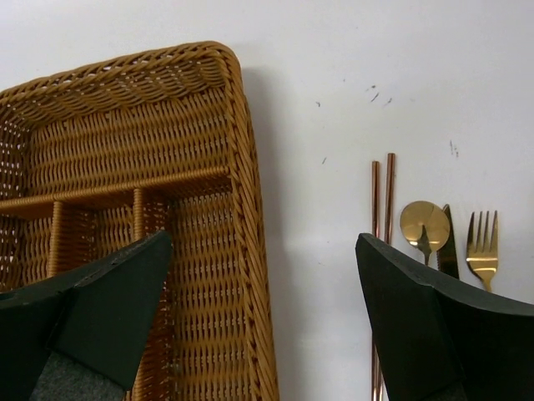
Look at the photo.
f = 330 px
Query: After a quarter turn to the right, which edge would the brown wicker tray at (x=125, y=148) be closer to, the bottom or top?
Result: top
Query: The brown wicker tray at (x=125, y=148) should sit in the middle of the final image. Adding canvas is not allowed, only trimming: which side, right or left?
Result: right
